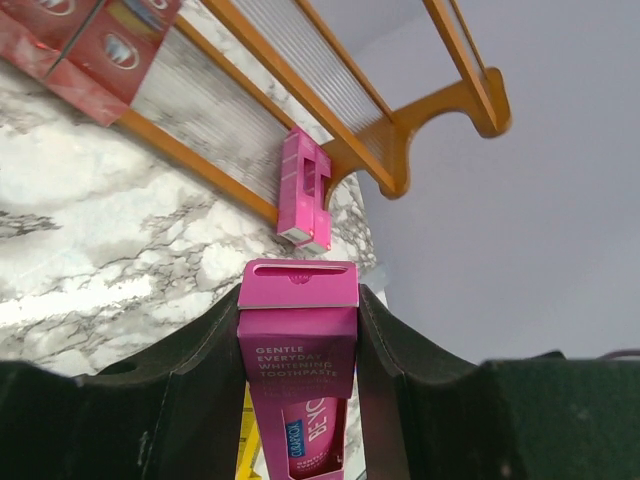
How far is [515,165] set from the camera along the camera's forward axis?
66.4 cm

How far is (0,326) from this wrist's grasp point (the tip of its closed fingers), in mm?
261

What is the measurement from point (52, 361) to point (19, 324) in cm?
3.7

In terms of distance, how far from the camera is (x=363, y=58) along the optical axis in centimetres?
82.5

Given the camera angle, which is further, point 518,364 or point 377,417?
point 377,417

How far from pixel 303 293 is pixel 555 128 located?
2.187 feet

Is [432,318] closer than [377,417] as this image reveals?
No

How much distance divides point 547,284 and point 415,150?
33.7 cm

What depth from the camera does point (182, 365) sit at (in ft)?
0.246

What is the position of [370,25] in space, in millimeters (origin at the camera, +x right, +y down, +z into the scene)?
(93, -425, 753)

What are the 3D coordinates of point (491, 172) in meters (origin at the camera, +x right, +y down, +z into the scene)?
(0.297, -0.127, 0.686)

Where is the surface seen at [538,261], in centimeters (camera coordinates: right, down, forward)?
(36.1, 2.8, 65.0)

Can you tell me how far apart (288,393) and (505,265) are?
635mm

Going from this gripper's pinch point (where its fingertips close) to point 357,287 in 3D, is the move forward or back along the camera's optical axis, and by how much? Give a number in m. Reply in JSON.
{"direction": "back", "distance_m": 0.023}

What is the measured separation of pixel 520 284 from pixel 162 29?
638 millimetres

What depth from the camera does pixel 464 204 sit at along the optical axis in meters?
0.713

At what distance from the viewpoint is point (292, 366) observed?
126 millimetres

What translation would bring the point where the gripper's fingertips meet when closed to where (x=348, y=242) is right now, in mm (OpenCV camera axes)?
(52, -23, 552)

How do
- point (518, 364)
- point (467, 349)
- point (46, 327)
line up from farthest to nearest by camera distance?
point (467, 349) > point (46, 327) > point (518, 364)

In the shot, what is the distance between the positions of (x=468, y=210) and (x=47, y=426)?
0.738 m

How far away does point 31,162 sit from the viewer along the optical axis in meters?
0.317

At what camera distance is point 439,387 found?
0.144 ft

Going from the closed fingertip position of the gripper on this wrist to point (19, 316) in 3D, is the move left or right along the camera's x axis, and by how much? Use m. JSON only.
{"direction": "left", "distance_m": 0.218}

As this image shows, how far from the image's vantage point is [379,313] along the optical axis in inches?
4.35

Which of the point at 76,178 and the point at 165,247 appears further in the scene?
the point at 165,247

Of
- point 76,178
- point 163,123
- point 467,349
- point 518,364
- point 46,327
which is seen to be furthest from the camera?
point 467,349

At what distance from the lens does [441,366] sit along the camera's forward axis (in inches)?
2.90
